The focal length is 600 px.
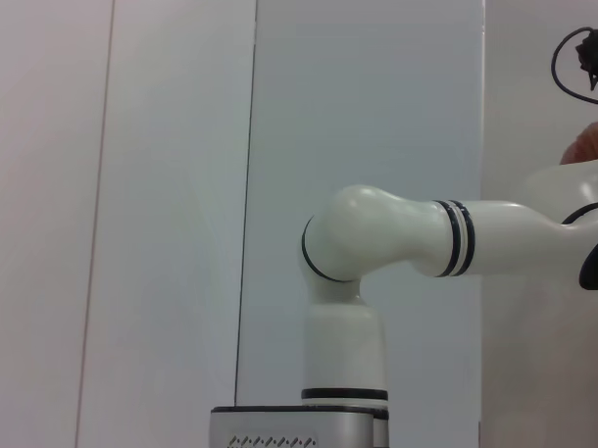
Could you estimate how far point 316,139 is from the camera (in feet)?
3.252

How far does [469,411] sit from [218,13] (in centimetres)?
70.3

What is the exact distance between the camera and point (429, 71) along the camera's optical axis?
0.968 m

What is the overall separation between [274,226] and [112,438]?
16.76 inches

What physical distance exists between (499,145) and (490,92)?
0.164 meters

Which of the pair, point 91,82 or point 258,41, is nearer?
point 91,82

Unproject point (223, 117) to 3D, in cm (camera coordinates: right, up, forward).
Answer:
(-11.9, 16.8, 94.0)

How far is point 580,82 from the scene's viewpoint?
1.784 m

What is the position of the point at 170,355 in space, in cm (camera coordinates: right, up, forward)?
(-17.2, -17.6, 79.5)

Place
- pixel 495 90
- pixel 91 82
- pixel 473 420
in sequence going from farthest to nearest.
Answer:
pixel 495 90 > pixel 473 420 > pixel 91 82

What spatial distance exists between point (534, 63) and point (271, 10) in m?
1.089

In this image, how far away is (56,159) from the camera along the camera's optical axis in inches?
24.23

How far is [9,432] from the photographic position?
21.73 inches

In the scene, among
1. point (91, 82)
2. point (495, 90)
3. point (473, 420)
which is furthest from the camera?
point (495, 90)

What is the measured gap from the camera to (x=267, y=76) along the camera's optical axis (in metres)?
1.019

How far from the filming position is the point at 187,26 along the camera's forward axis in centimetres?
84.9

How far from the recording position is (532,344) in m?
1.693

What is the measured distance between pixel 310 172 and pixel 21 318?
1.756 ft

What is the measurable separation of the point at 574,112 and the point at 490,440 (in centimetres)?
97.0

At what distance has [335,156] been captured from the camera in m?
0.981

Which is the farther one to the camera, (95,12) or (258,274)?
(258,274)

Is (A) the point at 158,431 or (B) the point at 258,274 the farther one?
(B) the point at 258,274

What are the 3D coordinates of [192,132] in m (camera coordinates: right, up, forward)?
(-0.153, 0.131, 0.858)
